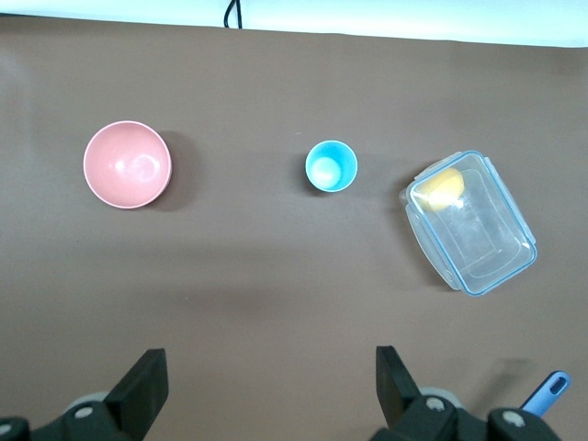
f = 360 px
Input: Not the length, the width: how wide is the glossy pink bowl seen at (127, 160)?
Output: 13 cm
